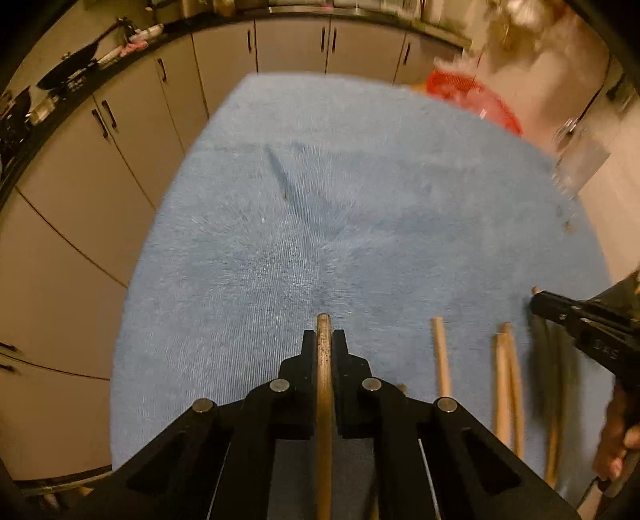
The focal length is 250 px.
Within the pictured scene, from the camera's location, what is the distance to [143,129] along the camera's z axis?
26.67 inches

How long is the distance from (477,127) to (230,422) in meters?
0.466

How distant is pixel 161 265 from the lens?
15.6 centimetres

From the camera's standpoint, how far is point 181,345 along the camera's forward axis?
136mm

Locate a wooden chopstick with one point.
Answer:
(323, 384)

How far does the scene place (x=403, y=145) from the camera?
23.0 centimetres

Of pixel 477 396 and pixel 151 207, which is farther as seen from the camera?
pixel 151 207

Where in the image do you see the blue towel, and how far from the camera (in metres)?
[320,200], 0.188 metres

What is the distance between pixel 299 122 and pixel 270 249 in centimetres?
16.5

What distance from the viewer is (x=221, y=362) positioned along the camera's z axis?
0.443ft

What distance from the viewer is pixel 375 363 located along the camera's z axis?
0.140 metres

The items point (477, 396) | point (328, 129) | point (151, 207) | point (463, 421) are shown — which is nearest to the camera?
point (463, 421)

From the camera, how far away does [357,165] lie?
0.684 ft

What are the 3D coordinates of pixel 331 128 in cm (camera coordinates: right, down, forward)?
(1.3, -15.7, 23.1)

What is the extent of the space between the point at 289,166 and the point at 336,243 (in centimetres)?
8.8

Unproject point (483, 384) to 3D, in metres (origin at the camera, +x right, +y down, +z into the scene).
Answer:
(0.119, 0.080, 0.135)

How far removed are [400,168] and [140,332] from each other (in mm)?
261

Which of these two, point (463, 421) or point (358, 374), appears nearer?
point (463, 421)

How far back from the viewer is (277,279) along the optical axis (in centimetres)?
15.9
